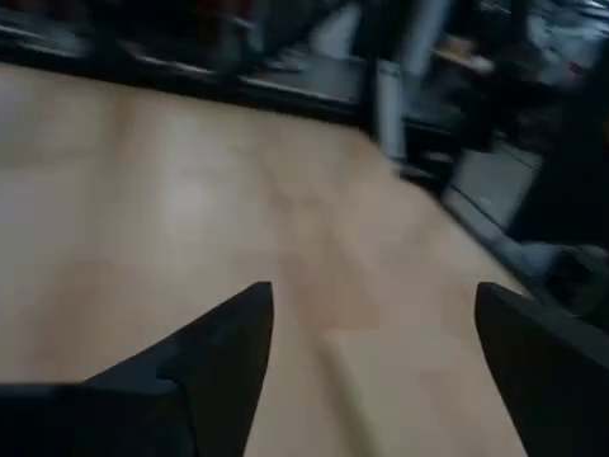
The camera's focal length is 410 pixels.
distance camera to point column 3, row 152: 33.1 centimeters.
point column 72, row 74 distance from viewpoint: 52.5 centimeters.
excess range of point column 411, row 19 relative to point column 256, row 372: 47.9 centimeters.
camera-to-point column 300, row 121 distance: 61.5 centimeters.
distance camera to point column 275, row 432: 17.9 centimeters.
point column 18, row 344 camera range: 19.0 centimeters.
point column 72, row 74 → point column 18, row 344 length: 44.0 centimeters.
